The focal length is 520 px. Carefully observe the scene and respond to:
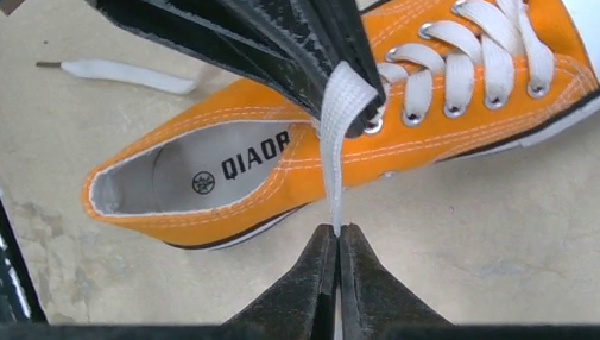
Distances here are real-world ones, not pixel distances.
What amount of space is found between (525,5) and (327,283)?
15.5 centimetres

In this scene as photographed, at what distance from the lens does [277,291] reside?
95 mm

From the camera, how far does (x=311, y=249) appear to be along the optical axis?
0.397 ft

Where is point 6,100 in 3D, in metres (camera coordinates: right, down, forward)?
(-0.166, -0.039, 0.307)

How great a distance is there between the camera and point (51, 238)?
0.295 meters

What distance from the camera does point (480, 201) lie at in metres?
0.239

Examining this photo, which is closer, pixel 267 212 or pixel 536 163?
pixel 267 212

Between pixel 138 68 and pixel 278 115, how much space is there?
115 millimetres

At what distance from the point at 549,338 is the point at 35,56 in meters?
0.326

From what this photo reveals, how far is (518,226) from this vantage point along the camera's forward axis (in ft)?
0.767

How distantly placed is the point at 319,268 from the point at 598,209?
178mm

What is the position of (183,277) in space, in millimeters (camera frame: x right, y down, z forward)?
(-60, 56, 274)

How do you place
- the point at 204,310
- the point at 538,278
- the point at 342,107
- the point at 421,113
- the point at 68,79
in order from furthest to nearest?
the point at 68,79 > the point at 204,310 > the point at 538,278 > the point at 421,113 > the point at 342,107

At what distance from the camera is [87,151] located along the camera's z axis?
0.292 m

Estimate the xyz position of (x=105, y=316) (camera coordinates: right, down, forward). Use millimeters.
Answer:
(-104, 79, 284)

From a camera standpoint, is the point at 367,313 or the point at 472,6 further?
the point at 472,6

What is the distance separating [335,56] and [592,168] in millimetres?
163

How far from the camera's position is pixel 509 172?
236mm

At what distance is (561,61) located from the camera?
7.45 inches

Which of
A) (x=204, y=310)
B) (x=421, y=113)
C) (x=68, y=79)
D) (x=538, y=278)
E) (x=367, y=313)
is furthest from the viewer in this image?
(x=68, y=79)

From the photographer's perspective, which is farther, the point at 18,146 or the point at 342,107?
the point at 18,146

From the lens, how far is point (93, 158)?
0.955 feet

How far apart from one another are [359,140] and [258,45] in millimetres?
72
